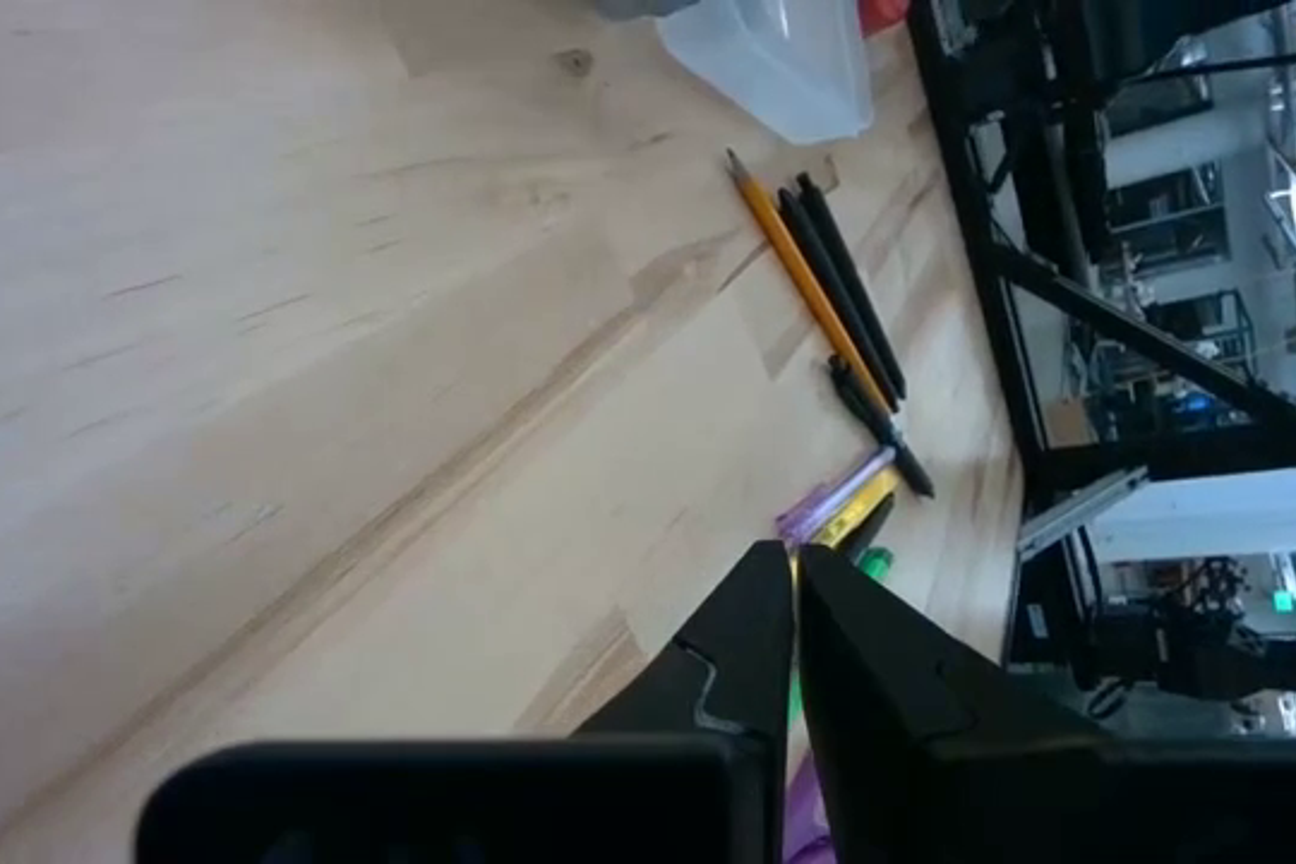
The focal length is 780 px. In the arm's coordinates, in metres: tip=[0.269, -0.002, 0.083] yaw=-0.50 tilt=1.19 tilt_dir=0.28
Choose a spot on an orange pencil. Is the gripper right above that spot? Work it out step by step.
Orange pencil: at (754, 195)
Where the gripper would land: (388, 616)
Offset right in the picture ≈ 0.125 m
Offset up in the picture ≈ 0.176 m
Picture right, in the arm's axes = (cos(yaw), sin(yaw)) = (cos(-0.50), sin(-0.50)) = (0.878, -0.479)
Picture up, in the arm's axes = (-sin(yaw), cos(yaw)) = (0.479, 0.878)
Move = offset right * picture right + offset up * picture up = 0.125 * (0.878, -0.479) + 0.176 * (0.479, 0.878) = (0.194, 0.095) m
Target = tip + move = (0.269, -0.002) + (0.194, 0.095) = (0.463, 0.093) m
Distance to move = sqrt(0.194^2 + 0.095^2) = 0.216 m
Lined up (within 0.02 m)? 0.216 >= 0.02, so no
